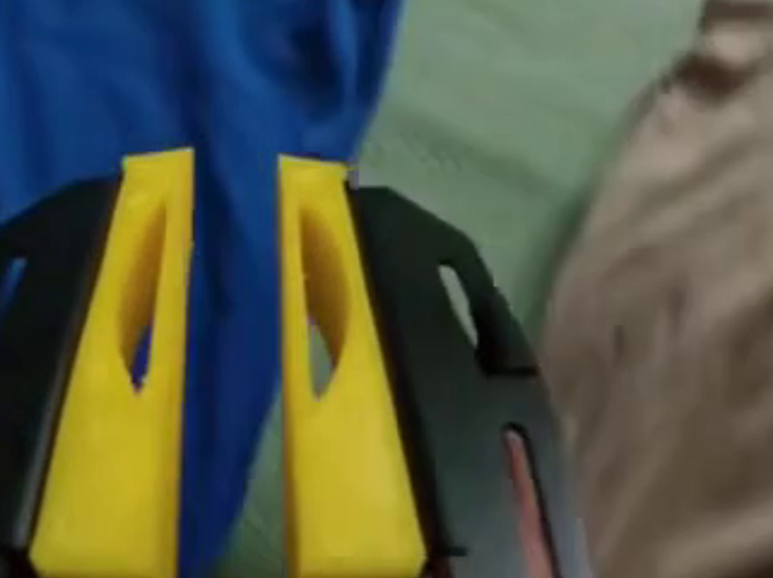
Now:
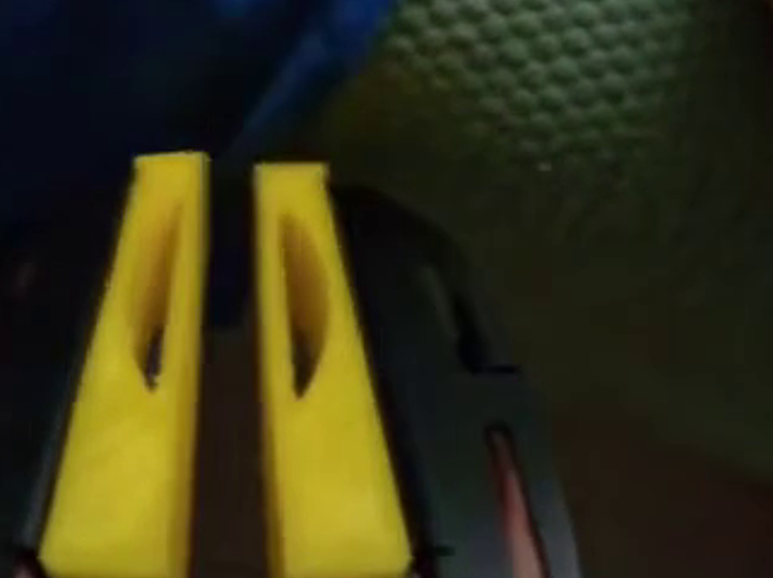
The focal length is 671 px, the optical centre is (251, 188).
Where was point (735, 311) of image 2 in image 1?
out of view
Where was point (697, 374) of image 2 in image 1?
out of view
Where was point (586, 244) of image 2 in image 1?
out of view
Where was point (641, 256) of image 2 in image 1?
out of view
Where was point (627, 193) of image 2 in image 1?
out of view
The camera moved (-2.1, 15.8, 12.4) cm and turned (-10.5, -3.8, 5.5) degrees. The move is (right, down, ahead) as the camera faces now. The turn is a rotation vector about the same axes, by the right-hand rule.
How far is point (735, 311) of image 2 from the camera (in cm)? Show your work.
Match in image 1: out of view, so can't triangulate
Depth by eye ≈ 18.7 cm
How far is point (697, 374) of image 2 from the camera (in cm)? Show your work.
Match in image 1: out of view, so can't triangulate
Depth by eye ≈ 20.5 cm
